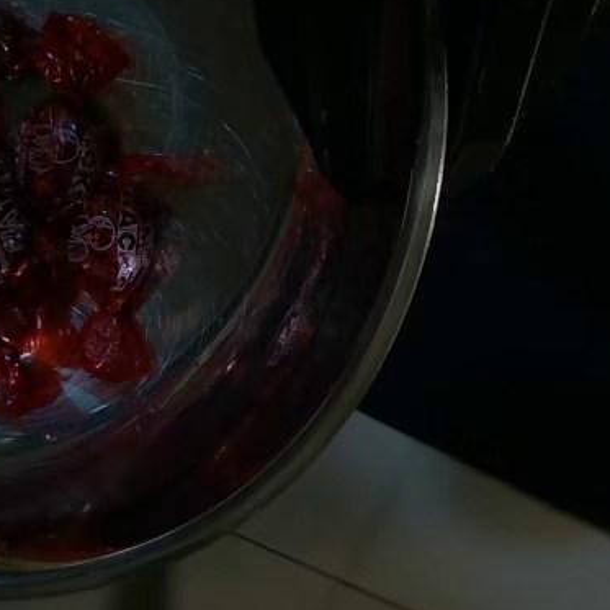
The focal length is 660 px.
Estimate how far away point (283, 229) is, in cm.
13.0
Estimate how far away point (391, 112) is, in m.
0.071
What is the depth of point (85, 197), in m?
0.142
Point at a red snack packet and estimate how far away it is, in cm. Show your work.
Location: (80, 58)
Edges: (43, 29), (110, 81)
Size in pixels = sqrt((110 - 43)**2 + (81 - 29)**2) = 85 px
Actual size ~ 1.7 cm
Depth = focal length * actual size / size in pixels = 660 * 1.7 / 85 = 13.2 cm
